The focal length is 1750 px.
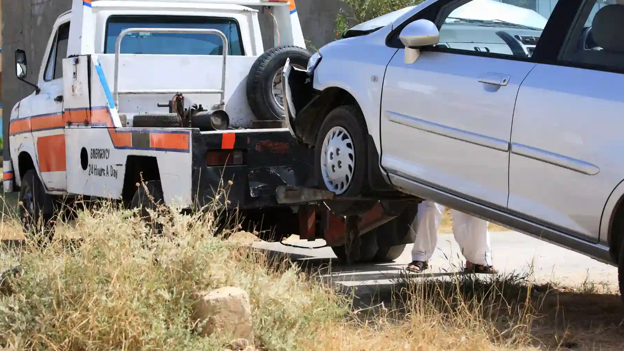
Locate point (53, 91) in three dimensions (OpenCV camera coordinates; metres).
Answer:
(-2.66, -0.87, 17.98)

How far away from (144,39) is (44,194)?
280cm

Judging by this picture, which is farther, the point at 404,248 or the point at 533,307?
the point at 404,248

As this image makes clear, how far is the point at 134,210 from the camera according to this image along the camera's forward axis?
9.37 meters

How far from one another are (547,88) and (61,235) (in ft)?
9.64

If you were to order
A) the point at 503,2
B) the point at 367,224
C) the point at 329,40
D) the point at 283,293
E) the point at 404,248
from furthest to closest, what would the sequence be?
the point at 329,40, the point at 404,248, the point at 367,224, the point at 503,2, the point at 283,293

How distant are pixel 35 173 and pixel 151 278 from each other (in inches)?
442

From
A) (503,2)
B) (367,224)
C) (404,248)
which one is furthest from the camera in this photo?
(404,248)

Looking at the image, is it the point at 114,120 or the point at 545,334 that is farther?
the point at 114,120

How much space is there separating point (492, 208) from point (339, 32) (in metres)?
15.9

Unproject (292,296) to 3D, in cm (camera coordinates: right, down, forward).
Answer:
(-10, 63, 913)

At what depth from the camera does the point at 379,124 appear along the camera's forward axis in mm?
11391

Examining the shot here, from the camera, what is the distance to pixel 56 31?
1841 centimetres

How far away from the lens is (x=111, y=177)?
15.3m

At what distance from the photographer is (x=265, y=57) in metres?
16.7

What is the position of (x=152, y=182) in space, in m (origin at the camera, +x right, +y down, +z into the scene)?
(-1.30, 0.06, 14.26)

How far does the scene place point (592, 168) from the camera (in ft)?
28.0

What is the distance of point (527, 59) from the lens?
9610 millimetres

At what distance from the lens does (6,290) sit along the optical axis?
349 inches

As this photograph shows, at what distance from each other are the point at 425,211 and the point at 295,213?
1313 millimetres

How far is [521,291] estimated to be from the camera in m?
11.8

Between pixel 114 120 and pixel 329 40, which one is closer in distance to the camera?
pixel 114 120

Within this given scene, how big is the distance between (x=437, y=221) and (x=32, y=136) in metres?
5.65
